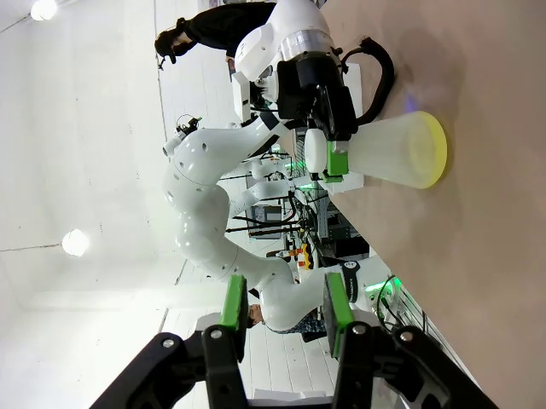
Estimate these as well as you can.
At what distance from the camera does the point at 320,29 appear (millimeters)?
393 mm
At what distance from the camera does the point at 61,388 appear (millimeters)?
2296 mm
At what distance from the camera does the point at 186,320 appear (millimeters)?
3517 mm
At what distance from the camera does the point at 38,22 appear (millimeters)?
3221 mm
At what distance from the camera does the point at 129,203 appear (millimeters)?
4486 mm
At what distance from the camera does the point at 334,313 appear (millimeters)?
112 mm
